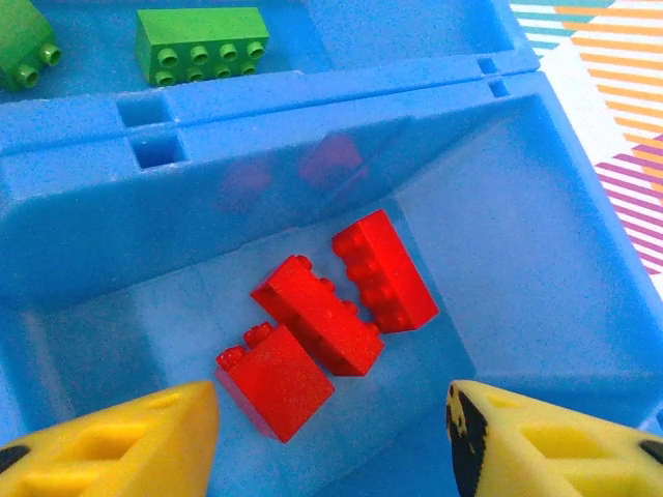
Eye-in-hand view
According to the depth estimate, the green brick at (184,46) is 20 cm from the camera.
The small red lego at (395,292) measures 3 cm across.
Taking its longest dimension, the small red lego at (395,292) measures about 6 cm.
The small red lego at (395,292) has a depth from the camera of 21 cm.
